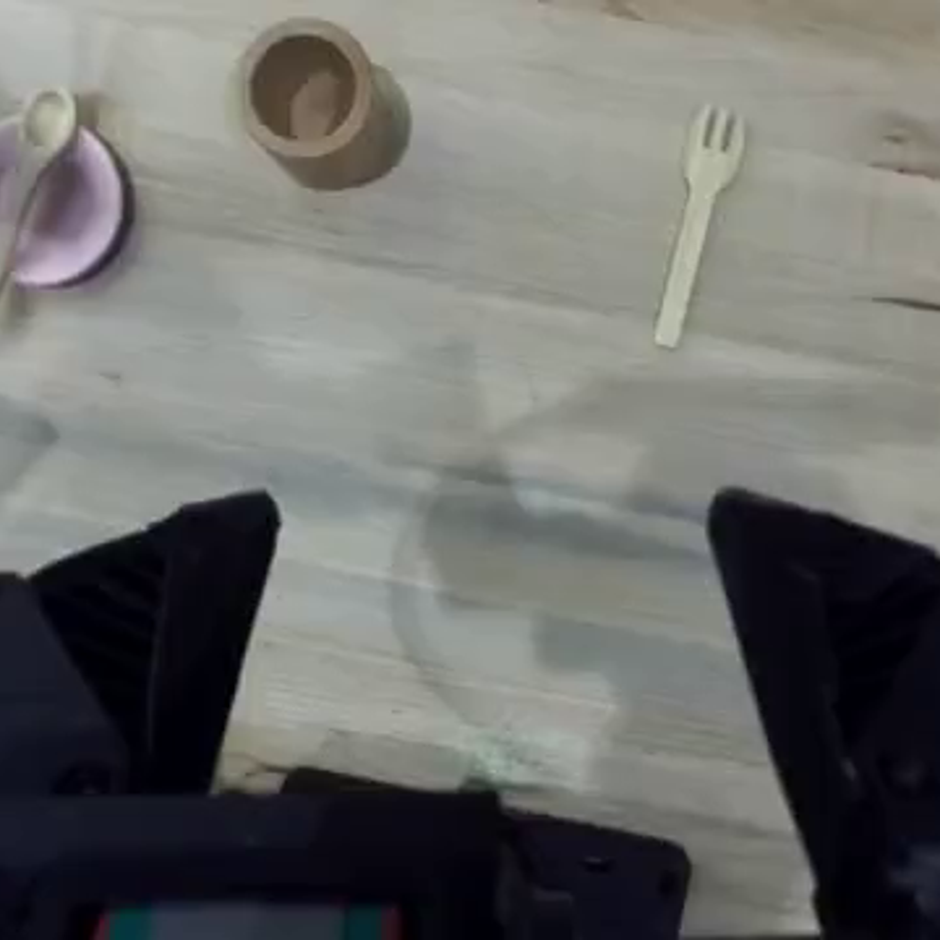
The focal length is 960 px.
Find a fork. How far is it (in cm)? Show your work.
Pixel: (698, 184)
Edges: (665, 348), (725, 108)
Apparent span = √((725 - 665)² + (348 - 108)²) = 247 px
True span ≈ 11.4 cm
Distance = focal length × true span / apparent span = 960 × 11.4 / 247 = 44.3 cm
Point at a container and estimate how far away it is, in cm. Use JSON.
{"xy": [312, 103], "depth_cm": 44.0}
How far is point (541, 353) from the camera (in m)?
0.453
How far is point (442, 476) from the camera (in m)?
0.457
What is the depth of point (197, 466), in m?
0.460
